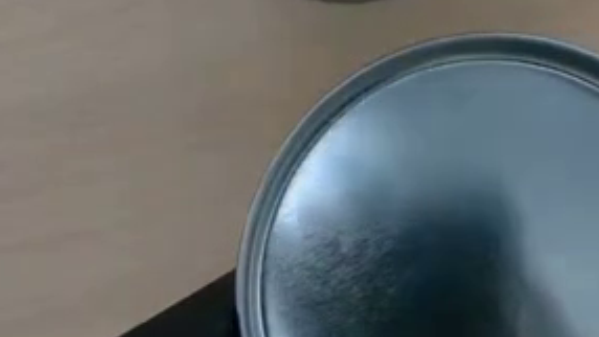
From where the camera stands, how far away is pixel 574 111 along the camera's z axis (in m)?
0.08

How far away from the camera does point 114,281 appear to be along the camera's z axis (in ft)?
0.67

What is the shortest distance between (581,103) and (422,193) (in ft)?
0.08

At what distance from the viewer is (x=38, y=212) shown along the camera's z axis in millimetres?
203

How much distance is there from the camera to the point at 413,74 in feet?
0.28

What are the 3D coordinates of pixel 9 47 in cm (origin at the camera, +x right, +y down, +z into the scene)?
(-7.5, -3.2, 19.8)

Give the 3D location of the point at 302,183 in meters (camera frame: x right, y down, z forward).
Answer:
(0.001, 0.002, 0.086)

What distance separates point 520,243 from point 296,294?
0.03 m

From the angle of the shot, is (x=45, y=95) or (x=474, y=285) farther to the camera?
(x=45, y=95)

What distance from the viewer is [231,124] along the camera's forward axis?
19.7 cm

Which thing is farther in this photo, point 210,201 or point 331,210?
point 210,201

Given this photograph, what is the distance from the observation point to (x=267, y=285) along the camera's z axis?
0.280ft

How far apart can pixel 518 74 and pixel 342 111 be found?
0.02 metres

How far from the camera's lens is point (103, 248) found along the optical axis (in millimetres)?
203

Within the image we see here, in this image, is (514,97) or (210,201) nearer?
(514,97)

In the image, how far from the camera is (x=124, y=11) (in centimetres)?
19.3

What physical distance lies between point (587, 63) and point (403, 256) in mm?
33

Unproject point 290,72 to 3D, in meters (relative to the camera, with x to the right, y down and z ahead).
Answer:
(-0.002, -0.027, 0.193)

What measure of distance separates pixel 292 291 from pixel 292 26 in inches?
4.67

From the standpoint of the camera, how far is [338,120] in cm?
8.6

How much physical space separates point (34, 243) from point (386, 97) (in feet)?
0.48
